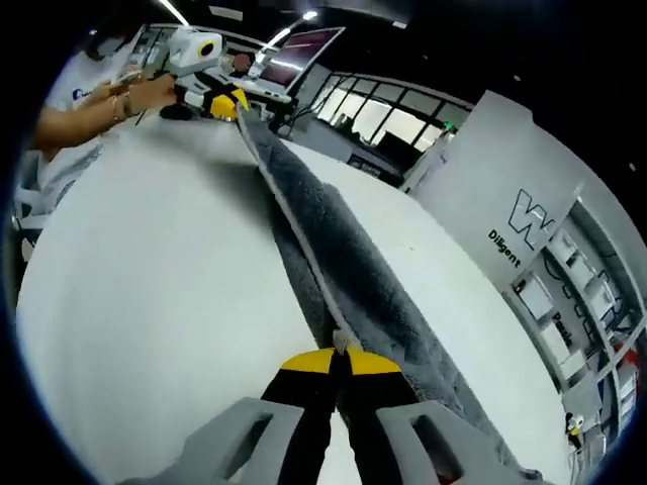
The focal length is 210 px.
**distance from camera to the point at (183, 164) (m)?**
0.226

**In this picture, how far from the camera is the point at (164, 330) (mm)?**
94

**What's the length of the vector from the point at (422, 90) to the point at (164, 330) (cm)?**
484.0

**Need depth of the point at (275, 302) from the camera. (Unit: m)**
0.164

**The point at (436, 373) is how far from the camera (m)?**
0.177

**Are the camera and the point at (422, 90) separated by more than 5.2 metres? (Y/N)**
N.

